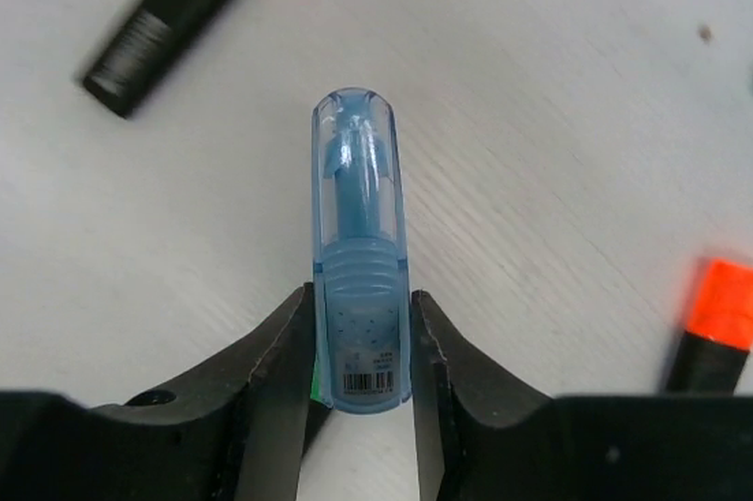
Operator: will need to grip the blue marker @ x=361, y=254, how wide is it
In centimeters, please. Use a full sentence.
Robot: The breadth of the blue marker @ x=361, y=254 is about 2.3 cm.
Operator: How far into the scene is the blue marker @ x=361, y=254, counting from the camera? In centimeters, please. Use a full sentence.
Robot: The blue marker @ x=361, y=254 has a depth from the camera of 13.3 cm.
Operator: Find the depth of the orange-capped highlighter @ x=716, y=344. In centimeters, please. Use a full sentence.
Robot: In camera coordinates, the orange-capped highlighter @ x=716, y=344 has a depth of 21.2 cm.
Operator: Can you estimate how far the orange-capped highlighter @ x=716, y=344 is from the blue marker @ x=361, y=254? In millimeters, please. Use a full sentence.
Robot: The real-world distance between the blue marker @ x=361, y=254 and the orange-capped highlighter @ x=716, y=344 is approximately 163 mm.
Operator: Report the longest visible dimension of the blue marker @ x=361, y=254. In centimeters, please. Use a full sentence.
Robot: The overall length of the blue marker @ x=361, y=254 works out to 8.3 cm.
